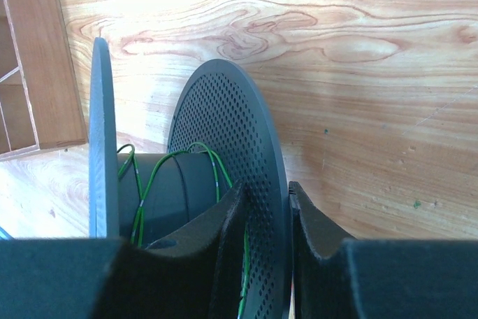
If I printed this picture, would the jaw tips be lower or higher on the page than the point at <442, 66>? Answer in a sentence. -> The jaw tips are lower in the picture.
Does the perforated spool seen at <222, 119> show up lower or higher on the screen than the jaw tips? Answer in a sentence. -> In the picture, the perforated spool seen at <222, 119> appears higher than the jaw tips.
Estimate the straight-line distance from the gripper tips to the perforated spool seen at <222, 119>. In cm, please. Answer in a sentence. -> From the fingertips, the distance to the perforated spool seen at <222, 119> comes to 5.2 cm.
